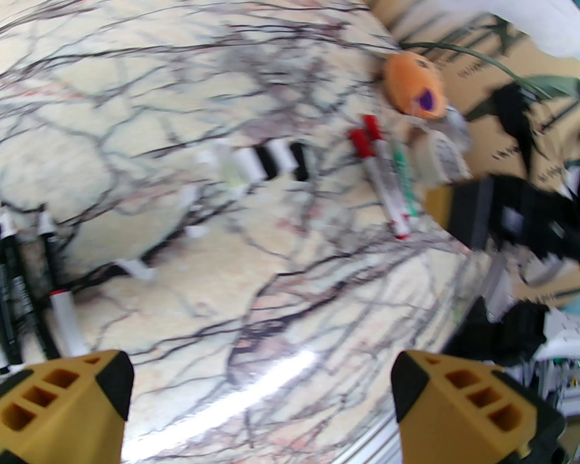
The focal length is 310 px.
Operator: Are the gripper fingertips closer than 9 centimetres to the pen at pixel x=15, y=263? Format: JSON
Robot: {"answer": false}
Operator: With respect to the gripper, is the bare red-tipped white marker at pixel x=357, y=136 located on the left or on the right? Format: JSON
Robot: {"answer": "right"}
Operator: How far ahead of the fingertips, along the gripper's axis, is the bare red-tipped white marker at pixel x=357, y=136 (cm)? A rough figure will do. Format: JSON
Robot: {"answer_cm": 28}
